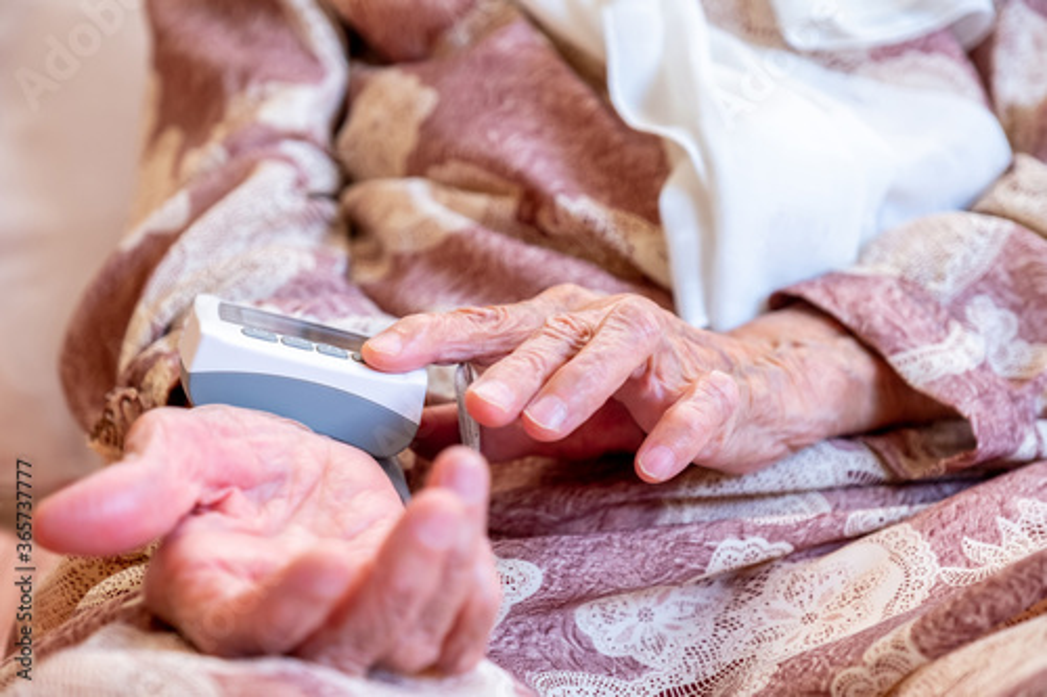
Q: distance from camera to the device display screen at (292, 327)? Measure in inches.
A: approx. 17.1 in
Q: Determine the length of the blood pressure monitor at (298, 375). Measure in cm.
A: approx. 6.8 cm
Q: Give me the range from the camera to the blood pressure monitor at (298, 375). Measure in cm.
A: approx. 41.2 cm
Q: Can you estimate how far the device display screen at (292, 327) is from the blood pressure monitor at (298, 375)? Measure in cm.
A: approx. 2.6 cm
